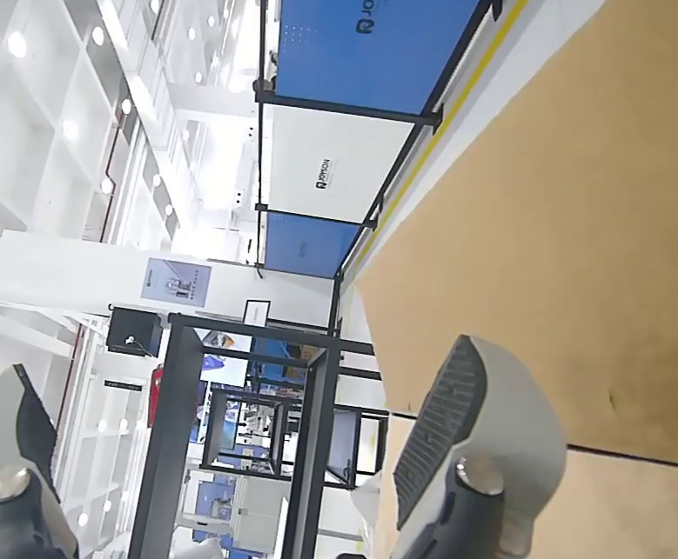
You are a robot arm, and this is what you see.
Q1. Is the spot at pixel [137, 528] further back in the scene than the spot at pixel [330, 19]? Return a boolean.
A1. False

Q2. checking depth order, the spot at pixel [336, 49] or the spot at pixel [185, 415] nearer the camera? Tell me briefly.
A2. The spot at pixel [185, 415].

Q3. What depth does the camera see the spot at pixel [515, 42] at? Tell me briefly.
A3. 202 centimetres or so.

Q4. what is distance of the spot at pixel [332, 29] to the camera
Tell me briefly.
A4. Maybe 229 centimetres.

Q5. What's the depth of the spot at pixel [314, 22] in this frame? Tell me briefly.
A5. The camera is 225 centimetres from the spot at pixel [314, 22].

